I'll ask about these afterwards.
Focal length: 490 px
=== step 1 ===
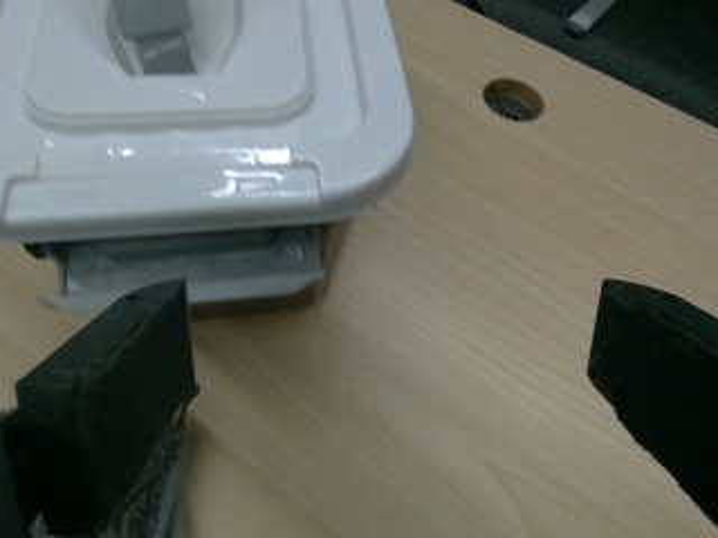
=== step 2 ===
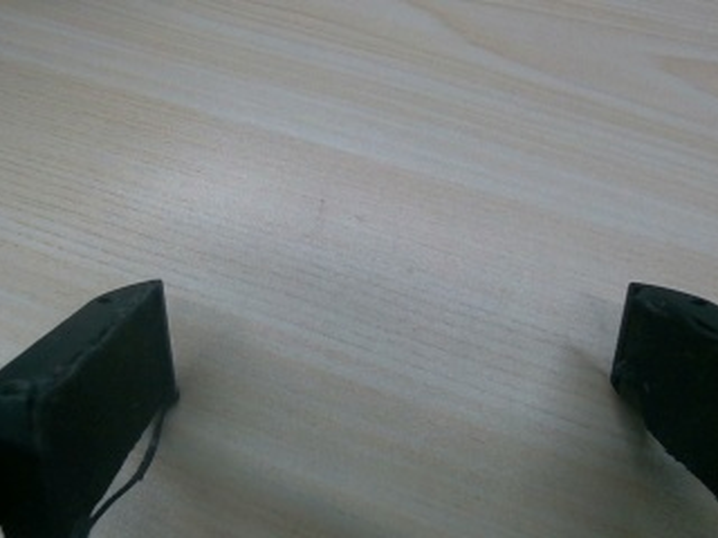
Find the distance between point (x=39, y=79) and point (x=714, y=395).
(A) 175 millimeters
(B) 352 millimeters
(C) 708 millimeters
A
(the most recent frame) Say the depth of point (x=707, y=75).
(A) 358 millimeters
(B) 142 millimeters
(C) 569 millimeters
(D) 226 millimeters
B
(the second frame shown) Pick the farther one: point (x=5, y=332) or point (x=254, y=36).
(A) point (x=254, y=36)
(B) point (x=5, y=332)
A
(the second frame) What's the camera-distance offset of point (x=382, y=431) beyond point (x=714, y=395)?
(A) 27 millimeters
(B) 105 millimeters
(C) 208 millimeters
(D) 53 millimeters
A
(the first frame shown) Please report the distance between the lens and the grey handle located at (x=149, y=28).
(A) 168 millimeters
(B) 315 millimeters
A
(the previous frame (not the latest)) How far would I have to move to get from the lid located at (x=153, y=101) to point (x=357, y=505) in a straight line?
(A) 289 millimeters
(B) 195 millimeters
B
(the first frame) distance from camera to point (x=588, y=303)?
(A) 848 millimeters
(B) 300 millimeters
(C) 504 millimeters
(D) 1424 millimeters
B
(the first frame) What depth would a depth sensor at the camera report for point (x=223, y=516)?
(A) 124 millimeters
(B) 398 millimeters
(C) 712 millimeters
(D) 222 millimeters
D
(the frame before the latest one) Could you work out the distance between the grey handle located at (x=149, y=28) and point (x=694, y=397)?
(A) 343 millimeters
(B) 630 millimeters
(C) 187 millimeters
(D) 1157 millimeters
C
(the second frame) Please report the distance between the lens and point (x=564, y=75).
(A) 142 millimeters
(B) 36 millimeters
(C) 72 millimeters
A
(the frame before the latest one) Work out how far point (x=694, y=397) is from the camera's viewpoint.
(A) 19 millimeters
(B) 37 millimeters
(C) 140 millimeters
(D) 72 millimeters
D
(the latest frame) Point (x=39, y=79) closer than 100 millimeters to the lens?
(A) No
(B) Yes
A
